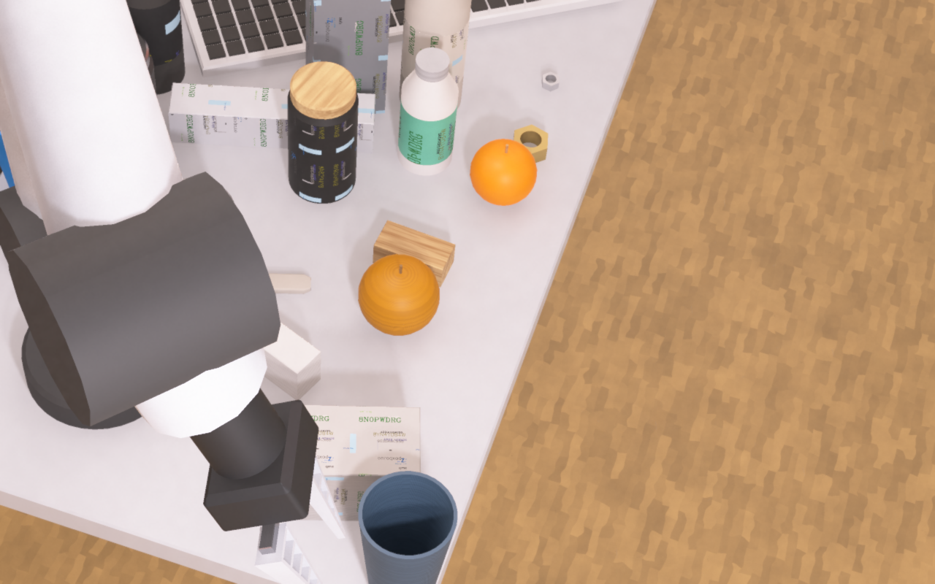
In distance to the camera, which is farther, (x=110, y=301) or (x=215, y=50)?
(x=215, y=50)

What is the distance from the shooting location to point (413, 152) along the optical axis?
1.65 m

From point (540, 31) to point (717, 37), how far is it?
1.16 meters

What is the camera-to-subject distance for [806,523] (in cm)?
237.7

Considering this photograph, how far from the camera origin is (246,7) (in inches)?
69.18

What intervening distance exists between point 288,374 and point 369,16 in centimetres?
33.9

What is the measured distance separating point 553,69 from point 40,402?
0.61 metres

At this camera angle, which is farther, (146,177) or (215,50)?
(215,50)

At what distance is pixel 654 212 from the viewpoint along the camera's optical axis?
2667mm

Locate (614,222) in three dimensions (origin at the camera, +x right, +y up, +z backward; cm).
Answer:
(21.8, 10.3, -265.1)

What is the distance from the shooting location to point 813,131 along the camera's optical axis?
2.79 m

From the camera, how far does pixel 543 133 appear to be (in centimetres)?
169.0

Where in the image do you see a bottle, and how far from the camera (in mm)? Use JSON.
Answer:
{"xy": [428, 114], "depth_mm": 1602}

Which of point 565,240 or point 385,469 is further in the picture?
point 565,240

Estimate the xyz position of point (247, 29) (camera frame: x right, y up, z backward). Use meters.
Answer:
(-0.214, 0.255, -1.740)

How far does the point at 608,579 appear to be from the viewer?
7.569 feet

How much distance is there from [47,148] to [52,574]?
1.46 meters

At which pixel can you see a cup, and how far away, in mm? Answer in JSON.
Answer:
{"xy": [406, 528], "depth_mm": 1406}

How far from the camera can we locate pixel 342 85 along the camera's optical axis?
155.1 centimetres
